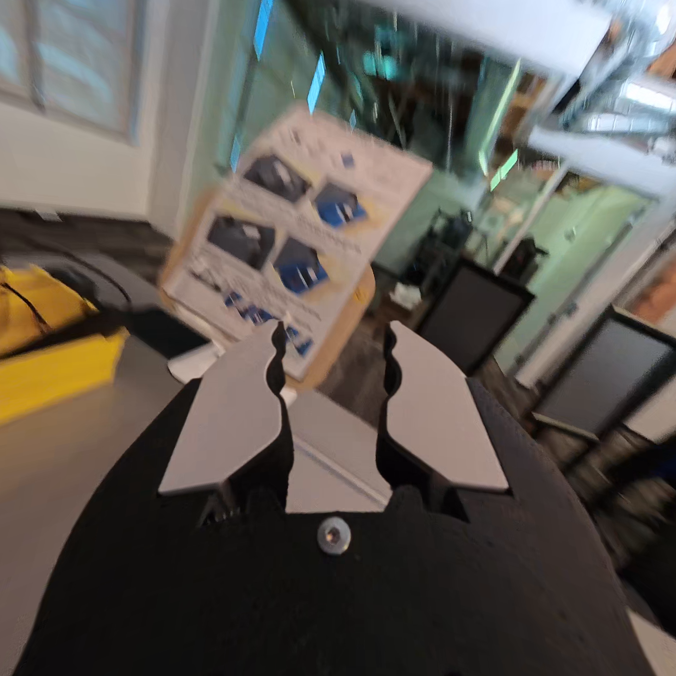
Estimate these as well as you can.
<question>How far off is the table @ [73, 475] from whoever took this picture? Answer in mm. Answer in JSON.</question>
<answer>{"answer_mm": 342}</answer>
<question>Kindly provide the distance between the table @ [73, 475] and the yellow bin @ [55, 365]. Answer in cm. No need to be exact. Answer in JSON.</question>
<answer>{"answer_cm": 14}</answer>
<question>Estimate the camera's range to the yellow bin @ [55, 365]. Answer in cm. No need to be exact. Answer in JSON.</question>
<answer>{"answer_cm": 37}</answer>
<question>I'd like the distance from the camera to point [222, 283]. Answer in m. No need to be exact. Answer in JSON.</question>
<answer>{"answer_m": 0.47}</answer>
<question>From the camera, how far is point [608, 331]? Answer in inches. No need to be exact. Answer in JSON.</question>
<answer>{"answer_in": 24}</answer>
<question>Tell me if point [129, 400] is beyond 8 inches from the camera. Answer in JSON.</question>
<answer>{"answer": true}</answer>
